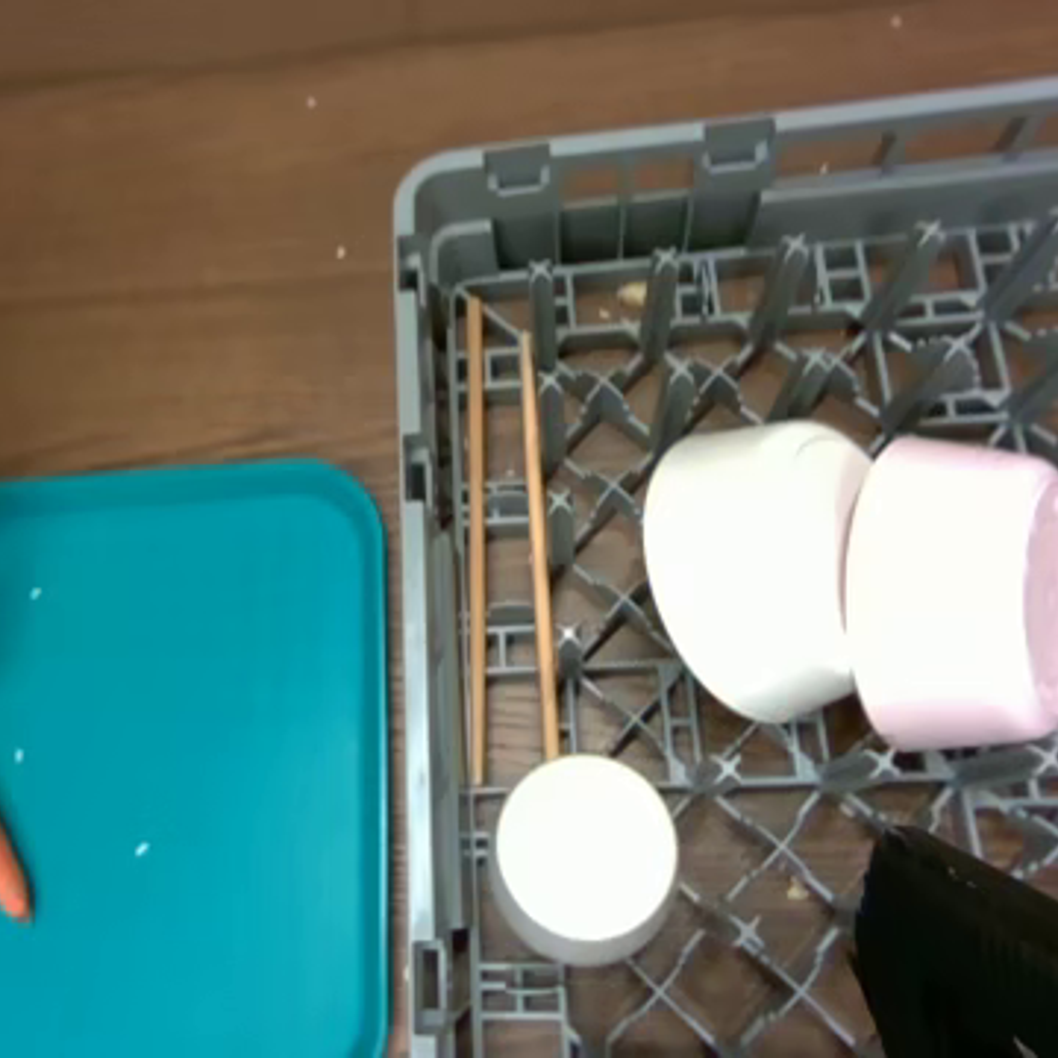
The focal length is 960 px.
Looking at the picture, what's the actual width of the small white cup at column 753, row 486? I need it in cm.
Approx. 6.5 cm.
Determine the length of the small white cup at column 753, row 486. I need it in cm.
Approx. 10.5 cm.
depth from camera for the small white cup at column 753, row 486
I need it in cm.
Approx. 33.9 cm.
